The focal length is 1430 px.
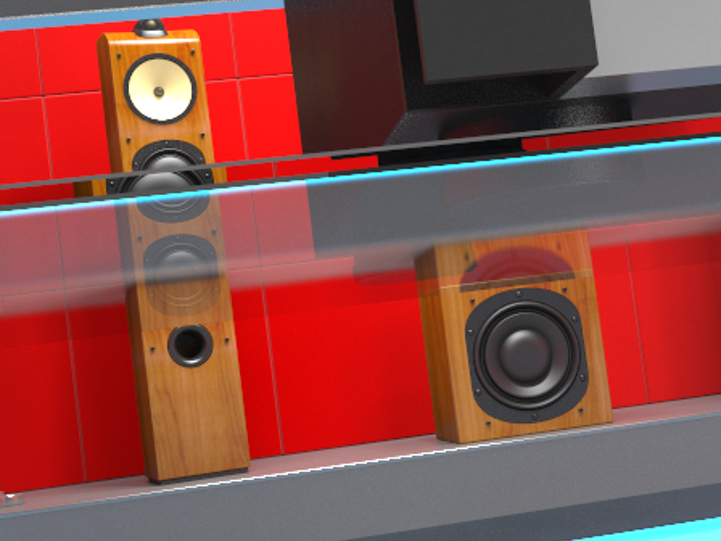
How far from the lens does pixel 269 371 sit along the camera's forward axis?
3763 mm

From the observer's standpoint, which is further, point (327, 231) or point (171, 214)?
point (327, 231)

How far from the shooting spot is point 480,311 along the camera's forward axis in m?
3.21

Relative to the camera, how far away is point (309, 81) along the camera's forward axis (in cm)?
58

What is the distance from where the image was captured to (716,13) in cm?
32

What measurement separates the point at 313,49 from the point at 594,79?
244mm

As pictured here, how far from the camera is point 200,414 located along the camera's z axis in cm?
319

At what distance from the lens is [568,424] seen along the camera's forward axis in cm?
321

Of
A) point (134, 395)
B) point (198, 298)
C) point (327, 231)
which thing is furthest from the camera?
point (134, 395)

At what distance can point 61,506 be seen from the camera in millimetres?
2913

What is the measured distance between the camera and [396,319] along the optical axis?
381 cm

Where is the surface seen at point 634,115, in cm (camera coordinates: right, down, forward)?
(7, -4, 38)

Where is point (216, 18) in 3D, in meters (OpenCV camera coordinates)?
(-0.38, -0.67, 3.83)

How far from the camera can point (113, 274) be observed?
426mm

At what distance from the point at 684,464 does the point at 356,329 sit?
107 cm

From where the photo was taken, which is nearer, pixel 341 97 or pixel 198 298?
pixel 341 97

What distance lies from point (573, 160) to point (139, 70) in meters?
3.02

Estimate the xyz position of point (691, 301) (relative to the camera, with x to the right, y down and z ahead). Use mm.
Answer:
(914, 87, 3889)

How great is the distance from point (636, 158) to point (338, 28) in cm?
17

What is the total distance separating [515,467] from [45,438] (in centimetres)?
132

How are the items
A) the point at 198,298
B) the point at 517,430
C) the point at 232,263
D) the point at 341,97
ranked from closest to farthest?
1. the point at 232,263
2. the point at 341,97
3. the point at 198,298
4. the point at 517,430

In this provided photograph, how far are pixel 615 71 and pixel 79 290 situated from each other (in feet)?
0.71

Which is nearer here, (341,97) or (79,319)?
(341,97)
